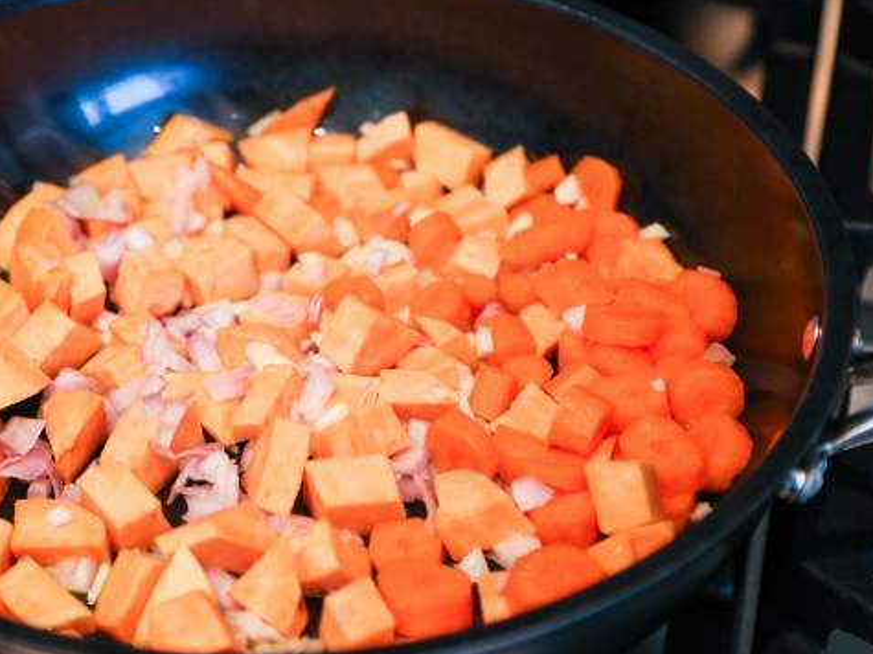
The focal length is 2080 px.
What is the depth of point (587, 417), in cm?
56.4
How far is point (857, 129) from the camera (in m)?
0.670
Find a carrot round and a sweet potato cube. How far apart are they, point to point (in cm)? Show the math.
Carrot round: pixel (427, 597), depth ≈ 52.1 cm
Sweet potato cube: pixel (223, 539), depth ≈ 53.5 cm
Difference in the image plane ≈ 5.3 cm
Depth difference = 53.5 − 52.1 = 1.4 cm
Total distance = √(difference in the image plane² + depth difference²) = √(5.3² + 1.4²) = 5.5 cm
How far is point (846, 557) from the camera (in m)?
0.535
